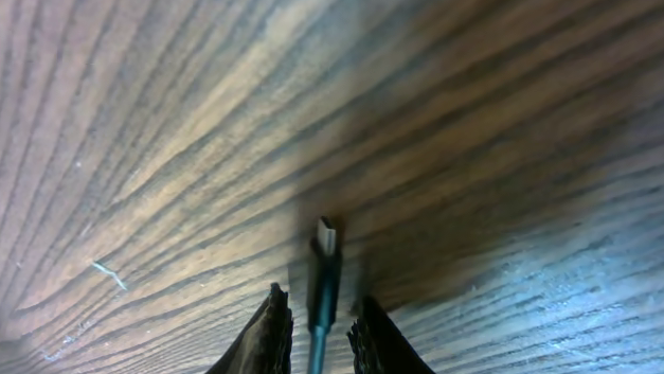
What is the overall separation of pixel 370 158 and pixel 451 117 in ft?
0.064

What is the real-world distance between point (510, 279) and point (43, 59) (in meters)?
0.139

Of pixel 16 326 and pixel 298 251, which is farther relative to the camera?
pixel 16 326

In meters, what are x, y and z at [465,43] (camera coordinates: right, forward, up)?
(0.024, 0.062, 0.026)

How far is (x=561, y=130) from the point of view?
6.2cm

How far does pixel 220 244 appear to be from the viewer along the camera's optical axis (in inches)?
4.24

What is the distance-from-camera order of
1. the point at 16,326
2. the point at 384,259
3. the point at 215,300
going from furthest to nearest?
1. the point at 16,326
2. the point at 215,300
3. the point at 384,259

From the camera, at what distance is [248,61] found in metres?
0.077

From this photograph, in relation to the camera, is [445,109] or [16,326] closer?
[445,109]

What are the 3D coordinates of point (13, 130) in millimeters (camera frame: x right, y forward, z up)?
(-111, 119, 20)

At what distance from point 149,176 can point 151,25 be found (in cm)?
4.4

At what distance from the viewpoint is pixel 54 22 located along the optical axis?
91 millimetres

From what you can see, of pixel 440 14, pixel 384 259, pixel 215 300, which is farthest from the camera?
pixel 215 300

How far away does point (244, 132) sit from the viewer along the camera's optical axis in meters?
0.086

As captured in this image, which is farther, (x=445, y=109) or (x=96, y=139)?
(x=96, y=139)

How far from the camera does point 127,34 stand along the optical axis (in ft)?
0.279

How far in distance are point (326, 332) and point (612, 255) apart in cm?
7.4

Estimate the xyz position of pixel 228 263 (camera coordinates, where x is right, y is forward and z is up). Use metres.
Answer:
(-0.033, 0.110, -0.025)

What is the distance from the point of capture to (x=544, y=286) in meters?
0.077

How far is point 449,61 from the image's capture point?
0.064 metres

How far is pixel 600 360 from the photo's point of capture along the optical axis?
0.264ft

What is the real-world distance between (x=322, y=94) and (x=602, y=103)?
51 millimetres

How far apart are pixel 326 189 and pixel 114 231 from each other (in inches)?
3.49
